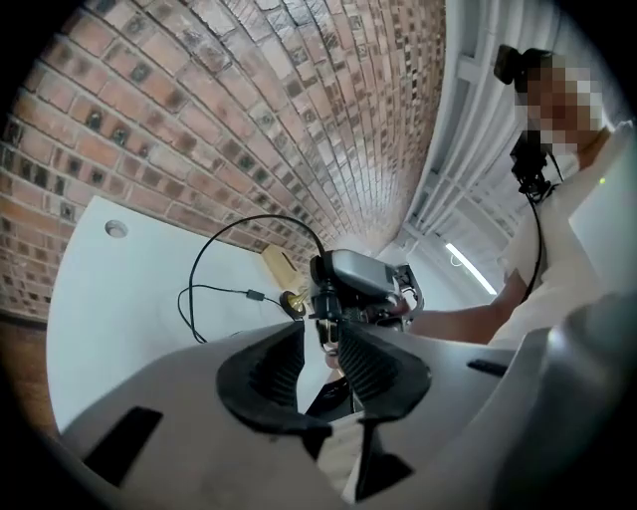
Question: What is the Euclidean distance between the small black plug at [320, 297] and the point at [233, 284]? Answer in a sentence.
Answer: A string stretched from the small black plug at [320, 297] to the point at [233, 284] would measure 41.7 cm.

Question: I'd like to know the distance between the point at [329, 373] and the point at [252, 308]. Answer in a sentence.
Answer: Taking depth into account, the point at [329, 373] and the point at [252, 308] are 33.8 cm apart.

Question: Could you check which is nearer to the camera, the point at [233, 284] or the small black plug at [320, 297]? Answer in a sentence.
Answer: When the point at [233, 284] and the small black plug at [320, 297] are compared by distance to the camera, the closer is the small black plug at [320, 297].

Question: What's the camera's distance to the point at [329, 373]? Answer in a sentence.
Answer: Measured from the camera, the point at [329, 373] is 42.6 cm away.

Question: Would you say the point at [253, 167] is behind the point at [435, 151], depth-wise, from the camera's view? Yes or no?
Answer: no

